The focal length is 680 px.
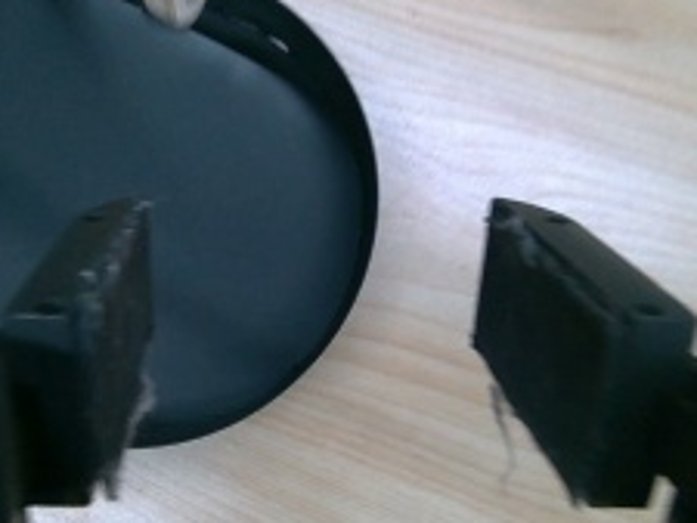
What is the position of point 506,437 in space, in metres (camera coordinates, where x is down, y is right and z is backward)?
(0.057, 0.050, -0.231)

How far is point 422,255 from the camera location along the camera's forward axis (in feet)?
0.771

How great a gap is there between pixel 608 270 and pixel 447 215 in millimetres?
154

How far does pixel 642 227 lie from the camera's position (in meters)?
0.249

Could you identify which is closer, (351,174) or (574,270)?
(574,270)

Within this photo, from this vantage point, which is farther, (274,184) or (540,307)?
(274,184)

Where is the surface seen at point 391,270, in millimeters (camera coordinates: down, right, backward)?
(3, 14, -233)

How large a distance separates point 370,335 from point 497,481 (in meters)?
0.061

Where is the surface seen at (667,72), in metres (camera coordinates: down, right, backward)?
(-0.070, 0.117, -0.261)

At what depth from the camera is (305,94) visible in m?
0.238

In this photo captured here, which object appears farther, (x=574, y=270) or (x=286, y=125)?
(x=286, y=125)

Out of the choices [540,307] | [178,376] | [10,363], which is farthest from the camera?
[178,376]

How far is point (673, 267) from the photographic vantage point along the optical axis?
249 mm

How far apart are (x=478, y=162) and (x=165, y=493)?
15.5 cm

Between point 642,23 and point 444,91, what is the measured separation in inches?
3.24

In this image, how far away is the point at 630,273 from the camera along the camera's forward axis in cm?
8.5

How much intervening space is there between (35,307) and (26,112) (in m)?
0.188

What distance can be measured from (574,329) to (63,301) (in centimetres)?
5.8

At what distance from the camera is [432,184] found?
239mm

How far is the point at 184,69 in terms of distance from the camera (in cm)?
23.6

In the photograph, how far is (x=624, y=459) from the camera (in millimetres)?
79

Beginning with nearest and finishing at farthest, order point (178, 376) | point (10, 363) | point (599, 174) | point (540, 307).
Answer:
point (10, 363) < point (540, 307) < point (178, 376) < point (599, 174)

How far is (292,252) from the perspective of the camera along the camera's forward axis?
23.2 cm
